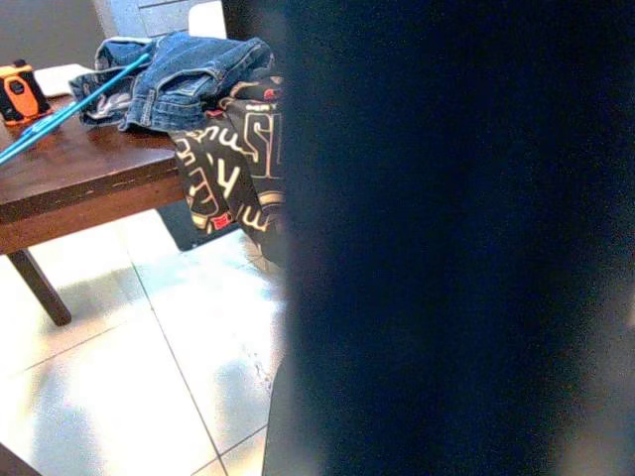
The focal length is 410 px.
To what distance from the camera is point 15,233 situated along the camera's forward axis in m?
0.50

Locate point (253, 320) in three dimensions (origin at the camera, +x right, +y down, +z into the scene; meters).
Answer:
(-0.205, 0.256, 1.224)

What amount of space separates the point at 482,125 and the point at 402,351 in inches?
2.14

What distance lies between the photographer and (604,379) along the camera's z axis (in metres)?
0.18

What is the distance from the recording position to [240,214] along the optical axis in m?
0.58

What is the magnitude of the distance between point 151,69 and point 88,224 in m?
0.26

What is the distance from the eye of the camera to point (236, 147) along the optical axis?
0.55 metres

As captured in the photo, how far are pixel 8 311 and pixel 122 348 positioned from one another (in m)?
0.46

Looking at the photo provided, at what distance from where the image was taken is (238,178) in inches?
22.07

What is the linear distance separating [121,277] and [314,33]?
149.2 cm

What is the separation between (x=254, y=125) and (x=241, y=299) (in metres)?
0.83

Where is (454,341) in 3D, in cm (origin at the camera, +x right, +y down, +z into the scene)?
(3.0, 2.4, 9.1)

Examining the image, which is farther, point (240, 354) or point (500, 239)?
point (240, 354)

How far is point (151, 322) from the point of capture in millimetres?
1232

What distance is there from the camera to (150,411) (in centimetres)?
101.4

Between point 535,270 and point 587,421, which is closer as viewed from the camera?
point 535,270

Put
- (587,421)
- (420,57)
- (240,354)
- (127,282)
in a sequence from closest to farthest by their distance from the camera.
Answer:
(420,57) → (587,421) → (240,354) → (127,282)

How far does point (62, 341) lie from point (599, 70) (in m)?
1.43

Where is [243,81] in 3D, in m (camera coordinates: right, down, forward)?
(-0.119, -0.235, 0.615)

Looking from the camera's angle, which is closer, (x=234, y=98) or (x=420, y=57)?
(x=420, y=57)

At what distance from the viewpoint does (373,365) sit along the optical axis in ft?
0.31

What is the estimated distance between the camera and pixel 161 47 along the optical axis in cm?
66.1

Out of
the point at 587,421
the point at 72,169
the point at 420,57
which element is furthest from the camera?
the point at 72,169
